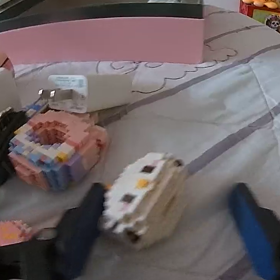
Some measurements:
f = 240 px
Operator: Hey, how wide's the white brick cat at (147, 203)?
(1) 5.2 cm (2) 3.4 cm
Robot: (2) 3.4 cm
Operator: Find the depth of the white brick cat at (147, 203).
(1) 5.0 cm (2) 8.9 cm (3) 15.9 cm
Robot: (2) 8.9 cm
